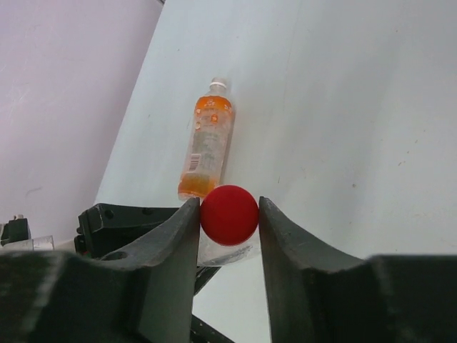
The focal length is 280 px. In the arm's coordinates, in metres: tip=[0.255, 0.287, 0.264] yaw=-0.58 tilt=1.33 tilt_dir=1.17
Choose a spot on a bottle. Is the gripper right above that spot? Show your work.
Bottle: at (213, 113)
Going straight down, the gripper lands at: (229, 204)
Offset right in the image ≈ -0.166 m
Offset up in the image ≈ 0.218 m
Image right, in the arm's axes = (cos(yaw), sin(yaw)) = (cos(-0.58), sin(-0.58)) = (0.836, -0.548)
Image up, in the arm's axes = (-sin(yaw), cos(yaw)) = (0.548, 0.836)
Move = offset right × image right + offset up × image up = -0.166 × (0.836, -0.548) + 0.218 × (0.548, 0.836) = (-0.019, 0.273) m
New position = tip + move = (0.255, 0.287) + (-0.019, 0.273) = (0.236, 0.560) m
Length of the move = √((-0.019)² + 0.273²) = 0.274 m
Lined up (within 0.02 m)? 0.274 ≥ 0.02, so no
